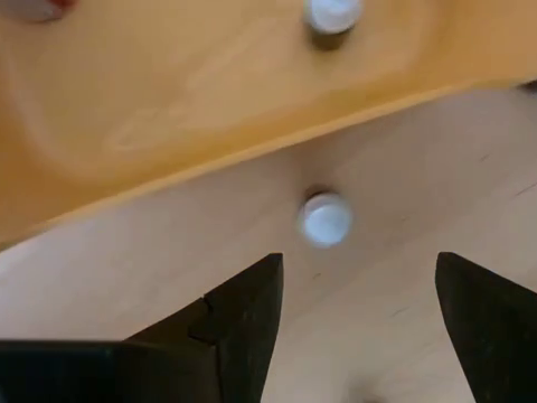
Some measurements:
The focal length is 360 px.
Q1. Width of the white cap @ 326,214 please.
A1. ~1.8 centimetres.

